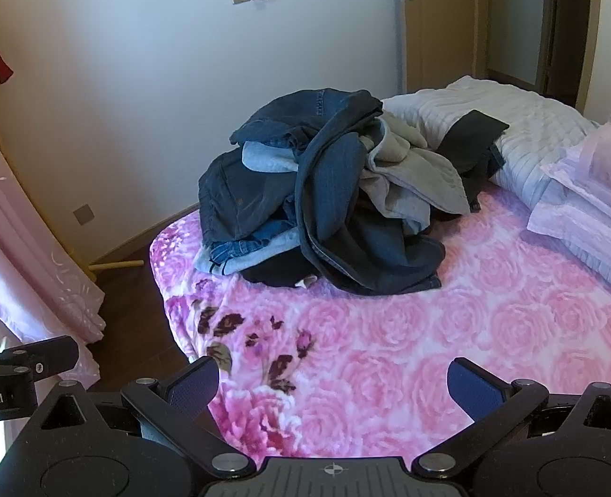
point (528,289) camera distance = 618 mm
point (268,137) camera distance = 665 mm
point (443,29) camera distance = 1764 mm
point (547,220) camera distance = 649 mm
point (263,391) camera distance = 564 mm
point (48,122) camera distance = 1222 mm
